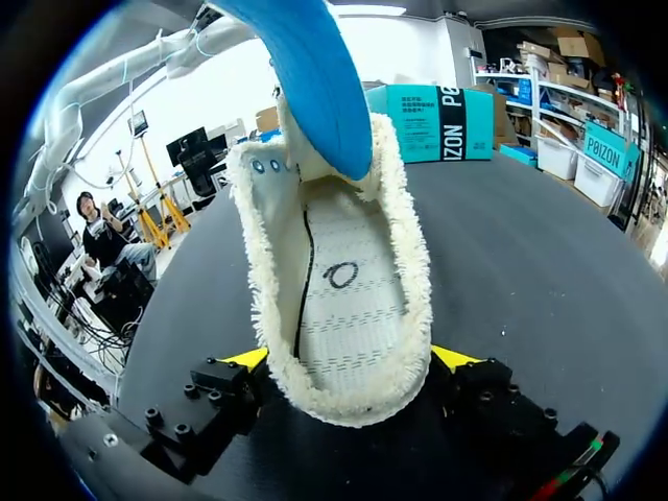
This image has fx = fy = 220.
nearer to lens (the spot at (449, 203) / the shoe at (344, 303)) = The shoe at (344, 303)
